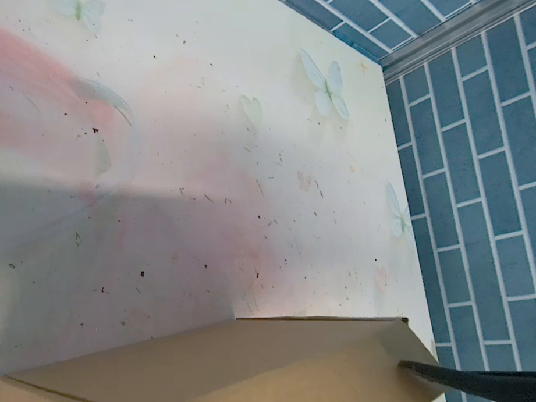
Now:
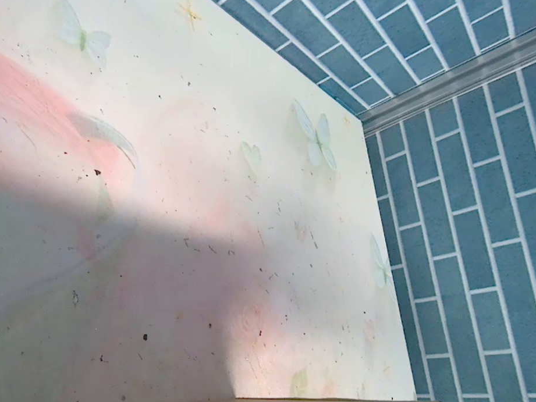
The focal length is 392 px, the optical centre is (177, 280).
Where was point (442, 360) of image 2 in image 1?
[464, 308]
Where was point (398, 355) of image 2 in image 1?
[414, 304]
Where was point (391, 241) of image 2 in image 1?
[414, 190]
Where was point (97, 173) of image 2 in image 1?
[95, 130]
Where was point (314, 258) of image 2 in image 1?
[319, 207]
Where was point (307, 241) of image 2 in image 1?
[311, 190]
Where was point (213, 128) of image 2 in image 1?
[209, 84]
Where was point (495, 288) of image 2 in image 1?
[521, 232]
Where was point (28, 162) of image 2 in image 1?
[33, 124]
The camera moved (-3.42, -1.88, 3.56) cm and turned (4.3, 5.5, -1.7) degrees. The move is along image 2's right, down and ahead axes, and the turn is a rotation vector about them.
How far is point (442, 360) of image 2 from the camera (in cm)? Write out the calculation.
Match in image 1: (464, 308)
Lens distortion: small, but non-square pixels can throw off triangulation
Depth by eye ≈ 67.8 cm
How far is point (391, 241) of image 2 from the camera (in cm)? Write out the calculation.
Match in image 1: (414, 190)
Lens distortion: small, but non-square pixels can throw off triangulation
Depth by eye ≈ 73.7 cm
